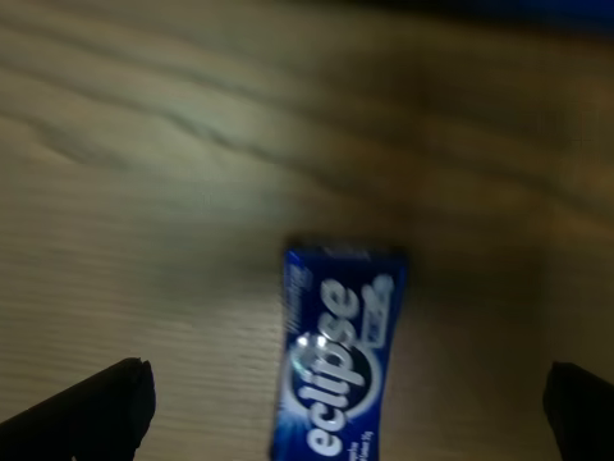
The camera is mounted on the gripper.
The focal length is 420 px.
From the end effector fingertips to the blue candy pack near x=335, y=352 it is 2.6 cm.
